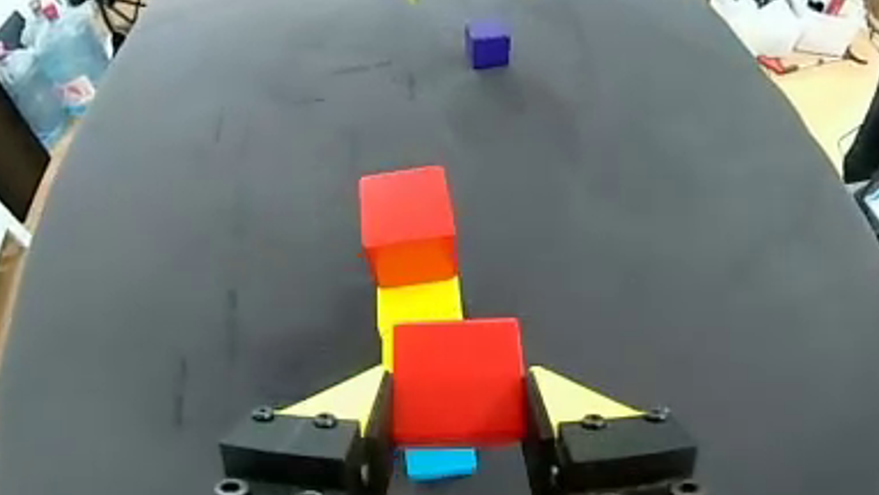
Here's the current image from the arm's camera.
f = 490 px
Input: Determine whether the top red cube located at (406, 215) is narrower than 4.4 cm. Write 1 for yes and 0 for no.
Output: 1
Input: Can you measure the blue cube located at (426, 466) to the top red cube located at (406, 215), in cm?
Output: 11.4 cm
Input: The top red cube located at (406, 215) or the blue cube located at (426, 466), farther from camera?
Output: The blue cube is more distant.
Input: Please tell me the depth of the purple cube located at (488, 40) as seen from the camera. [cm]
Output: It's about 37.4 cm away.
